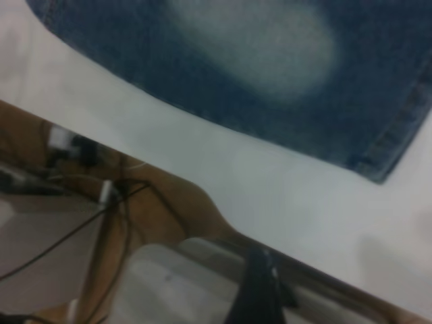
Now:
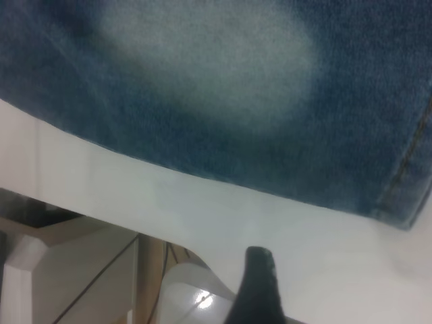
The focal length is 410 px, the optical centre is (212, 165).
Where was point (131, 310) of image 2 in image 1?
[75, 300]
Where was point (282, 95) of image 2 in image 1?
[304, 76]
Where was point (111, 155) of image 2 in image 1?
[150, 101]
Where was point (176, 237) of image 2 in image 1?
[190, 173]
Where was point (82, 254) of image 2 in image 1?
[45, 227]
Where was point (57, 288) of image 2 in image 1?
[14, 253]
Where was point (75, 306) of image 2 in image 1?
[25, 276]
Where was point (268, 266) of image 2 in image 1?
on the gripper
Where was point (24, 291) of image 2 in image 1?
out of view
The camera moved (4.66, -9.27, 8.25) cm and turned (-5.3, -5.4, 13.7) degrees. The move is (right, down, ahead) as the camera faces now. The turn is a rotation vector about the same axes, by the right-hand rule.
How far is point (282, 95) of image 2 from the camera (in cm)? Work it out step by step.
Match in image 1: (304, 76)
Lens distortion: small
Without the rotation = (304, 76) rotated by (5.3, 5.4, -13.7) degrees = (318, 8)
Parallax in y = 8 − 95 = -87 px
Pixels from centre = 8 − 165 = -157 px
Depth = (focal length × move down − pixels from centre × move ahead) / parallax = (410 × (-9.27) − (-157) × 8.25) / (-87) = (-3800.7 − (-1295.25)) / (-87) = -2505.45 / (-87) = 28.8 cm
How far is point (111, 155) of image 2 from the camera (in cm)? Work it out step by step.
Match in image 1: (150, 101)
Lens distortion: small
Without the rotation = (150, 101) rotated by (5.3, 5.4, -13.7) degrees = (170, 75)
Parallax in y = 75 − 155 = -80 px
Pixels from centre = 75 − 165 = -90 px
Depth = (focal length × move down − pixels from centre × move ahead) / parallax = (410 × (-9.27) − (-90) × 8.25) / (-80) = (-3800.7 − (-742.5)) / (-80) = -3058.2 / (-80) = 38.2 cm
